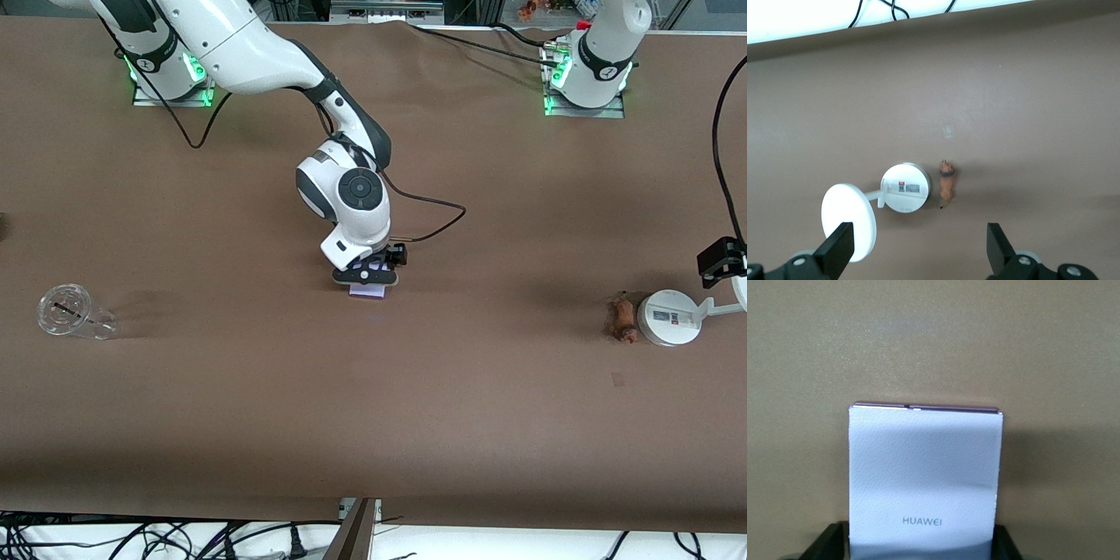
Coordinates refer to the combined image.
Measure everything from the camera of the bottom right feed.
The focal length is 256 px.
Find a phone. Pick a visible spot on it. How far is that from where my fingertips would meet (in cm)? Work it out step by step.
Where the fingertips would meet: at (920, 531), depth ≈ 16.4 cm
Phone: at (924, 485), depth ≈ 12.8 cm
Forward = object depth − fingertip depth = 12.8 − 16.4 = -3.6 cm
Right of the fingertips ≈ 0.4 cm
Down from the fingertips ≈ -3.7 cm
Straight-line distance = √(forward² + right² + down²) = √((-3.6)² + 0.4² + (-3.7)²) = 5.2 cm
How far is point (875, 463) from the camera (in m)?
0.126
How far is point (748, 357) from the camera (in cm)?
13.5
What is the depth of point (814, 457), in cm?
14.2
